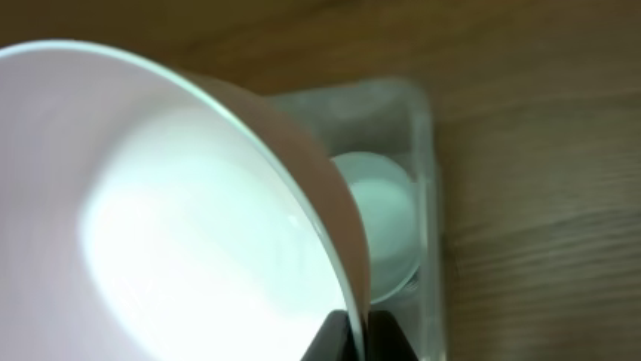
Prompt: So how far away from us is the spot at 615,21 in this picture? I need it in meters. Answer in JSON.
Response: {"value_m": 0.385}

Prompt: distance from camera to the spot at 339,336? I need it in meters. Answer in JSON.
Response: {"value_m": 0.081}

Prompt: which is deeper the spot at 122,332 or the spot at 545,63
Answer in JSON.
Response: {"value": "spot at 545,63"}

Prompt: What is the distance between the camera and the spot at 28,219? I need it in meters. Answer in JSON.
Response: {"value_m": 0.146}

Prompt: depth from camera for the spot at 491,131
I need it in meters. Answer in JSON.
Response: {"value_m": 0.413}

